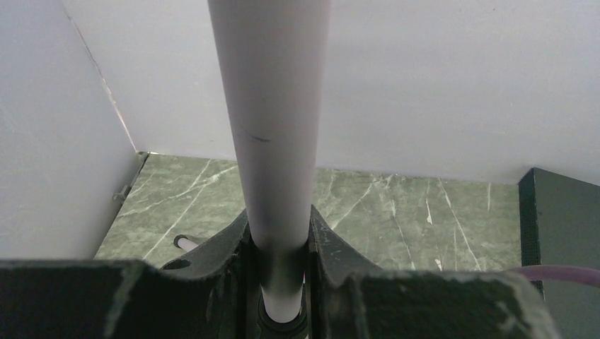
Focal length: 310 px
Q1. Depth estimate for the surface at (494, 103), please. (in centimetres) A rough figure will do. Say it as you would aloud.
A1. Forty-four centimetres

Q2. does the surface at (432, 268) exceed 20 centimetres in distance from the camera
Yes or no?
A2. Yes

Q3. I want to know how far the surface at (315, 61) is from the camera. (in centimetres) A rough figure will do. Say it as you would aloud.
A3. Six centimetres

